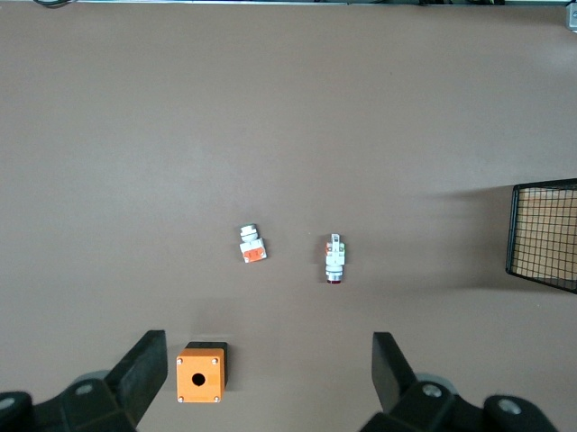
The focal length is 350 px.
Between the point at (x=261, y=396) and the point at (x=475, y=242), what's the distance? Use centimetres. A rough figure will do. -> Just about 47 cm.
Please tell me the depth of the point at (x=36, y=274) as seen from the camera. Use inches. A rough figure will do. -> The depth is 24 in.
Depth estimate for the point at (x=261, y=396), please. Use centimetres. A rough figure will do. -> Looks like 63 cm.
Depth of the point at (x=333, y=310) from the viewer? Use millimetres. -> 622 mm or so.
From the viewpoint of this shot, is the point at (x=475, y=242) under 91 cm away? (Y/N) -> Y
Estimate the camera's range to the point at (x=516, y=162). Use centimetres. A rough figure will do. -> I'd estimate 61 cm.
